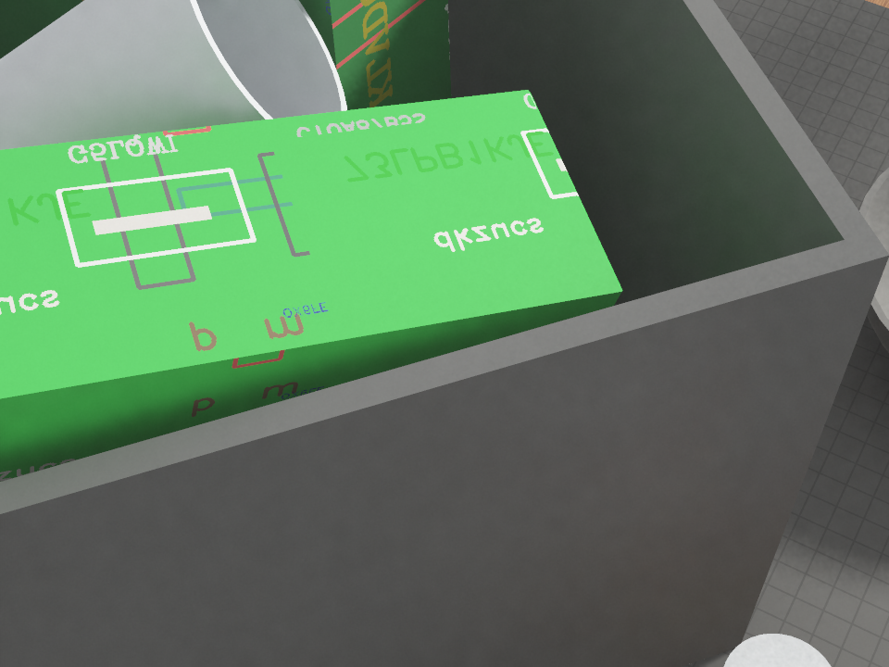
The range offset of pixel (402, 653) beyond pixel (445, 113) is 6.0 cm.
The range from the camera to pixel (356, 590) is 40.4 cm.
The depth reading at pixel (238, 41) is 43.4 cm.
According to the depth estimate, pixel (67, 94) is 38.3 cm from the camera.
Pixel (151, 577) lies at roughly 36.2 cm from the camera.
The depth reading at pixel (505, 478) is 38.5 cm.
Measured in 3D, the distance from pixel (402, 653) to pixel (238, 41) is 18.5 cm.
